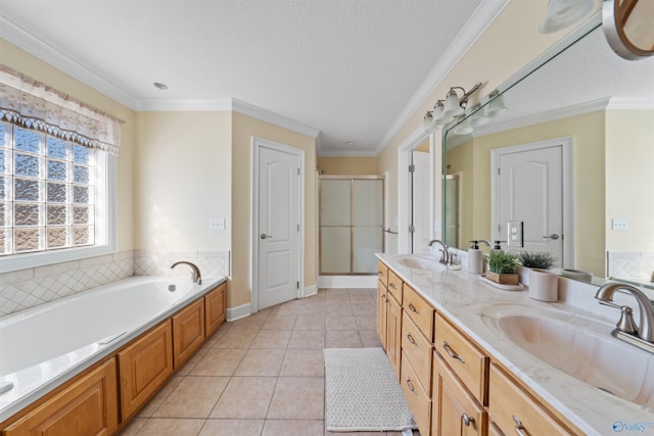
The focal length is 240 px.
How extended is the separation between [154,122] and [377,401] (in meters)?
3.30

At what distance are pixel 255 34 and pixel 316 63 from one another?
19.4 inches

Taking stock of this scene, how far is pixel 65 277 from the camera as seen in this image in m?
1.90

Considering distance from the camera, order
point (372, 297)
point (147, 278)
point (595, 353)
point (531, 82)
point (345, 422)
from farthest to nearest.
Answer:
point (372, 297) > point (147, 278) > point (345, 422) > point (531, 82) > point (595, 353)

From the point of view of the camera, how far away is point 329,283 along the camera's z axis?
12.5ft

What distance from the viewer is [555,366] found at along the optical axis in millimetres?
751

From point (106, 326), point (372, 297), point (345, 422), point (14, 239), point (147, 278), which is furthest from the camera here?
point (372, 297)

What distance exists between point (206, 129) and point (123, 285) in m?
1.75

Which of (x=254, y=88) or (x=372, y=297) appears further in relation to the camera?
(x=372, y=297)

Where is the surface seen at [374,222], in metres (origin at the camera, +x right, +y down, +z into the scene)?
(0.81, 0.07, 4.03)

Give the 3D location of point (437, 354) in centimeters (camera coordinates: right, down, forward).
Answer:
(47, 58, 101)

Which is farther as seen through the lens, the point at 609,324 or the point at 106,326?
the point at 106,326

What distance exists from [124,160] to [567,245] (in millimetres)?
3519

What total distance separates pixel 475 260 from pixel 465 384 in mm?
855

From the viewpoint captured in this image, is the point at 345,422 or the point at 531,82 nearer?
the point at 531,82

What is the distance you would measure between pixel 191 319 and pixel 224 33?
217 centimetres

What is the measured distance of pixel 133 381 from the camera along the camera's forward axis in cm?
136

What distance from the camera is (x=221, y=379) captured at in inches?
67.4

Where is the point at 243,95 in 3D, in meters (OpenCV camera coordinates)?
(-0.86, -1.26, 2.43)

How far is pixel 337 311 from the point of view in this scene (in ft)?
9.37

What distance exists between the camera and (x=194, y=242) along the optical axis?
2596 mm

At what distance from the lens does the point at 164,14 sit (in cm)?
144

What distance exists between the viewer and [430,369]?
41.1 inches
